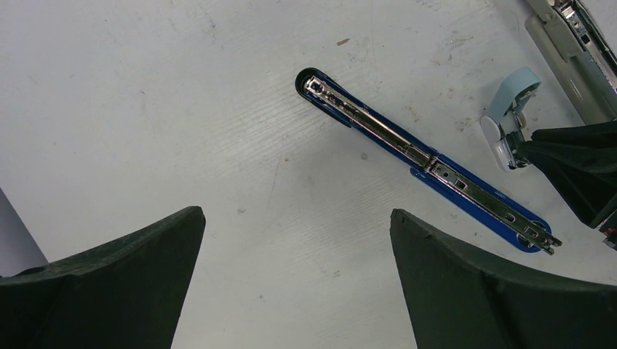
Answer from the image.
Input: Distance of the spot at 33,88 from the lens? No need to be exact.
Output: roughly 13 in
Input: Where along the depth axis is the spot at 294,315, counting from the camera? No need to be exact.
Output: roughly 14 in
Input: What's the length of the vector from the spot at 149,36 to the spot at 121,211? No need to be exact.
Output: roughly 7 in
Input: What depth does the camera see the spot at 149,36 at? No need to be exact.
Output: roughly 12 in
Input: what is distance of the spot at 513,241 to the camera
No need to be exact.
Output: roughly 12 in
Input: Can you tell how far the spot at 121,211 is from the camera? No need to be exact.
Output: roughly 13 in
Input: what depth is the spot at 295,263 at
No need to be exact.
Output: roughly 13 in
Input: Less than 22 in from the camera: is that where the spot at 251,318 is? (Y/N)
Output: Y
